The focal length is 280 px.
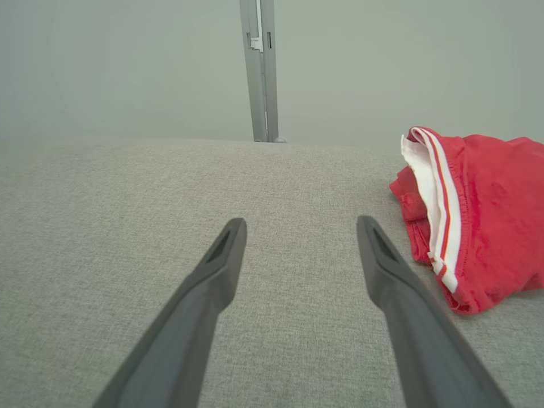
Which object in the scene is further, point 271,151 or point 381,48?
point 381,48

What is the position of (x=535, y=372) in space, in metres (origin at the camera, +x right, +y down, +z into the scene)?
(0.166, 0.106, 0.158)

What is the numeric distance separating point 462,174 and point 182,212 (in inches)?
10.54

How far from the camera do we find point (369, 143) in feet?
2.507

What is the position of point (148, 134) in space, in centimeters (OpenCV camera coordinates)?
(-37.7, -21.2, 86.9)

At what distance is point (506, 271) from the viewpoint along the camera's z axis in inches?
7.30

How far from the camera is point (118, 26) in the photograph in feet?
2.342

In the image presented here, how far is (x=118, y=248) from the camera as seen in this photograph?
0.260 meters

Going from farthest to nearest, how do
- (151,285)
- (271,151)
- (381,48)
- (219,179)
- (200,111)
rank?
(200,111) > (381,48) > (271,151) > (219,179) > (151,285)

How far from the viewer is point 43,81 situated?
2.734ft

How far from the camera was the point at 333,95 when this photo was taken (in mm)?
715

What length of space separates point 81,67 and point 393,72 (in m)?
0.838

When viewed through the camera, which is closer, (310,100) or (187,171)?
(187,171)

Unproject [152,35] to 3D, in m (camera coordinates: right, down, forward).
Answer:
(-0.303, -0.427, 0.711)

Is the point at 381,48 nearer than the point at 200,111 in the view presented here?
Yes

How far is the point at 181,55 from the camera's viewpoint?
724 mm

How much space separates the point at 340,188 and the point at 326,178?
2.7cm

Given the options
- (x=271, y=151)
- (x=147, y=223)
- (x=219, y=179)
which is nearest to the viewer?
(x=147, y=223)

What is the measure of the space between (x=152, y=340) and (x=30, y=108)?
1.153 meters

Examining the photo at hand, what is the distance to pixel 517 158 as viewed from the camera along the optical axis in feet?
0.784

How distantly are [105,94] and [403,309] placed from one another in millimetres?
974

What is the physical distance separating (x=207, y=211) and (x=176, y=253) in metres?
0.061

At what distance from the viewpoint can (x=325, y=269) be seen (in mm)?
228
